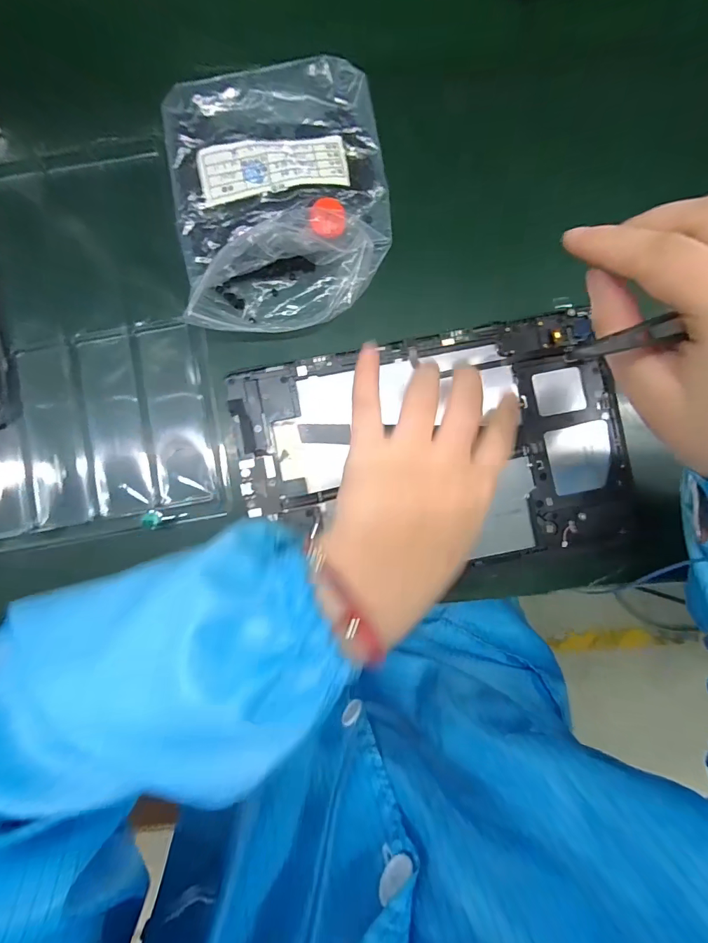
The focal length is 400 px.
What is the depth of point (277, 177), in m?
0.257
